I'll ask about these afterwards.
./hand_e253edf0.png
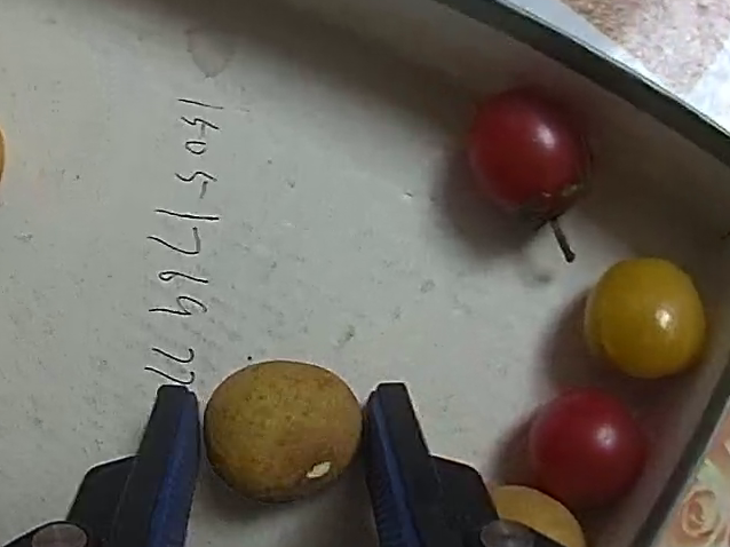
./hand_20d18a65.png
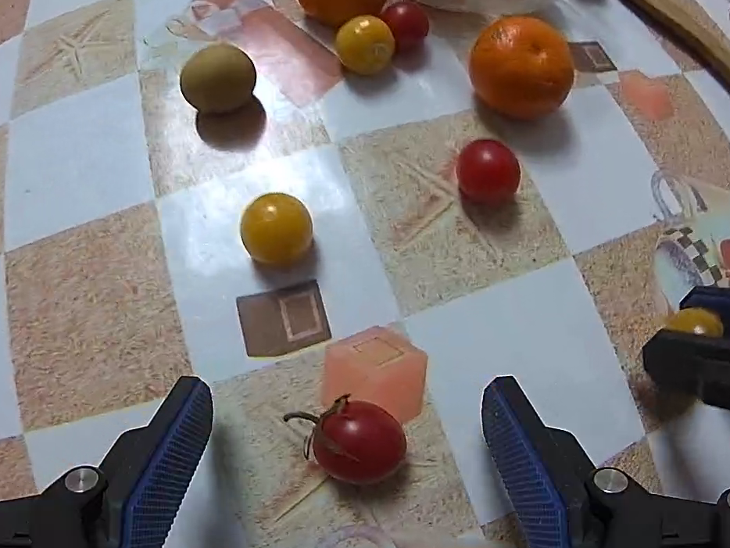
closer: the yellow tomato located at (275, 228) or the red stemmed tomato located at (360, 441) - the red stemmed tomato
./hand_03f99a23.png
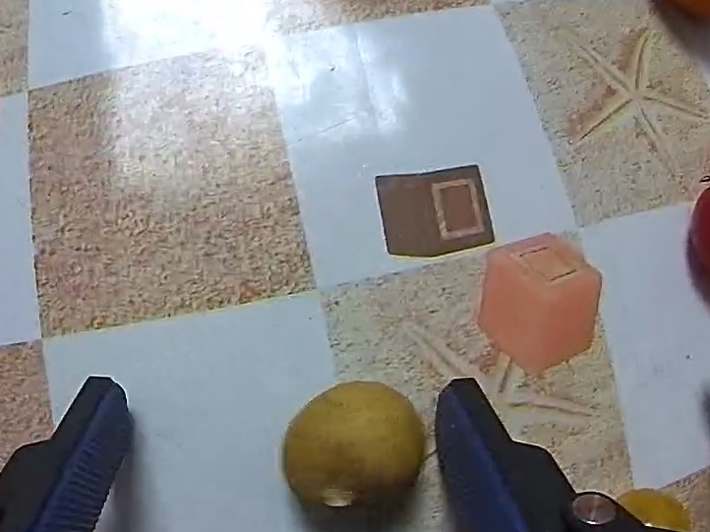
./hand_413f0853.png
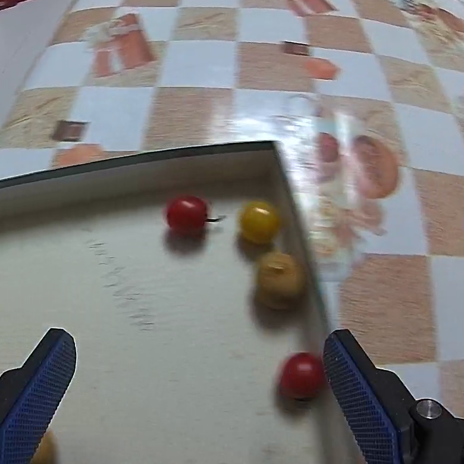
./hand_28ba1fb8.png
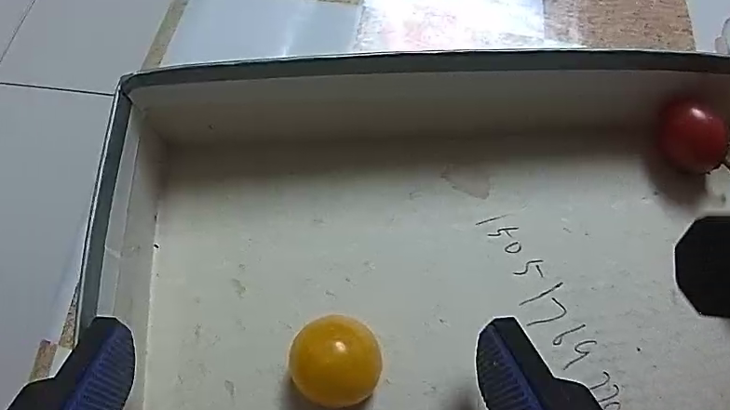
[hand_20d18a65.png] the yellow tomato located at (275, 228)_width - 21 millimetres
